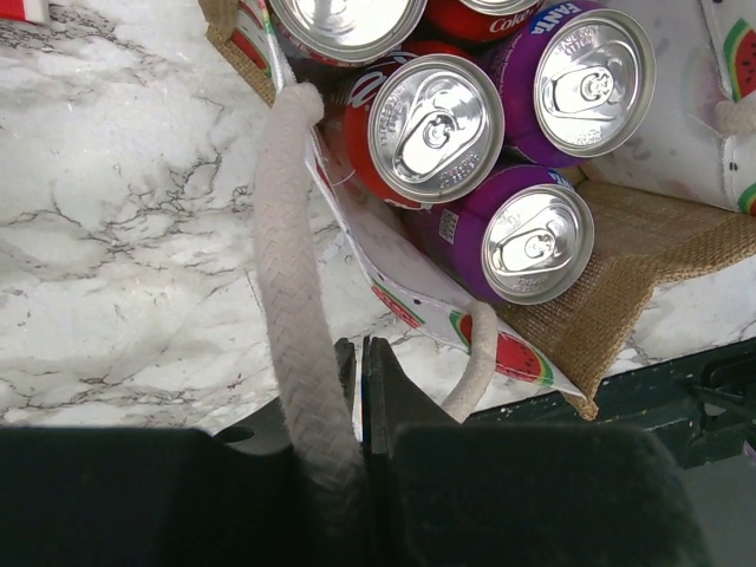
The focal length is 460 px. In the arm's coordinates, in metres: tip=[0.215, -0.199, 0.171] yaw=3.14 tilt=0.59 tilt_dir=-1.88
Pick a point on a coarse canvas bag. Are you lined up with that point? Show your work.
Coarse canvas bag: pixel (626, 248)
Where the gripper would land: (319, 242)
Offset right in the picture ≈ 0.128 m
Offset up in the picture ≈ 0.016 m
Picture right, in the arm's axes = (cos(yaw), sin(yaw)) = (cos(3.14), sin(3.14)) = (-1.000, 0.002)
Picture up, in the arm's axes = (-sin(yaw), cos(yaw)) = (-0.002, -1.000)
Move = offset right × picture right + offset up × picture up = 0.128 × (-1.000, 0.002) + 0.016 × (-0.002, -1.000) = (-0.128, -0.016) m
Goal = tip + move = (0.215, -0.199) + (-0.128, -0.016) = (0.087, -0.215) m
Distance to move = √((-0.128)² + (-0.016)²) = 0.129 m
Lined up (within 0.02 m)? 0.129 ≥ 0.02, so no
